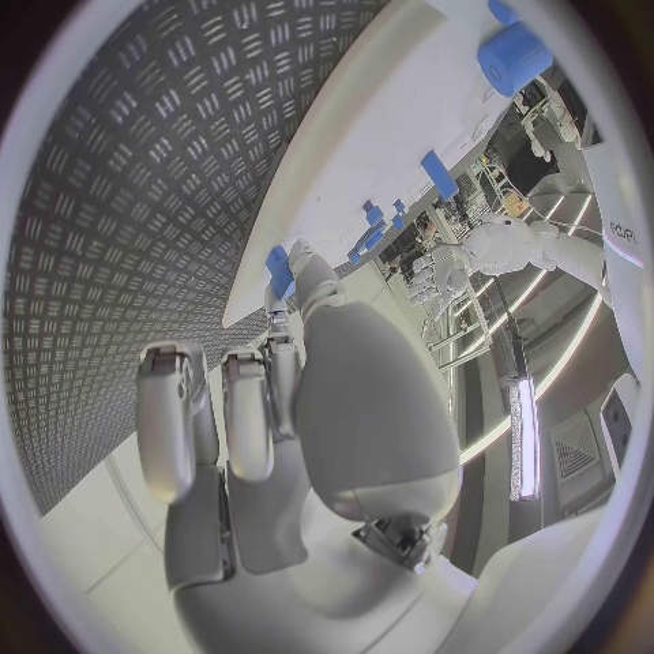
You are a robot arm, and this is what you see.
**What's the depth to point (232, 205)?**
about 7.2 cm

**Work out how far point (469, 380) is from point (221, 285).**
about 352.3 cm

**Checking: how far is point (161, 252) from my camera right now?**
about 6.0 cm

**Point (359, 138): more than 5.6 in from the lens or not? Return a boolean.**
false

